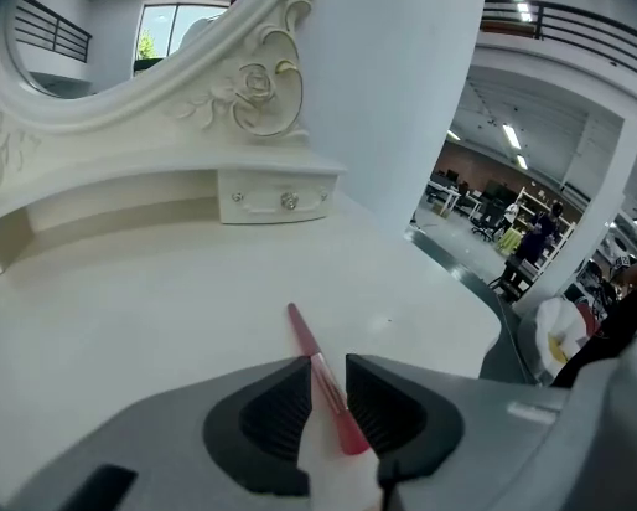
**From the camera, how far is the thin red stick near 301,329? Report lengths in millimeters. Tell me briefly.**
The z-distance from the camera to the thin red stick near 301,329 is 141 millimeters.

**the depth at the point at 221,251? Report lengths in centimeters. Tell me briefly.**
Looking through the camera, the point at 221,251 is about 19.9 centimeters away.

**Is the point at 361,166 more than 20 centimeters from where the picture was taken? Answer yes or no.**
yes

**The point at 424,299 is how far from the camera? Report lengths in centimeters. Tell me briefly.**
The distance from the camera to the point at 424,299 is 20.4 centimeters.

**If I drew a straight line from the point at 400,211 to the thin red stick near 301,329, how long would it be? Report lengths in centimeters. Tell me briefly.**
The point at 400,211 and the thin red stick near 301,329 are 67.7 centimeters apart.

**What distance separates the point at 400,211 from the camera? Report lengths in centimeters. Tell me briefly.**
The point at 400,211 is at a depth of 68.3 centimeters.

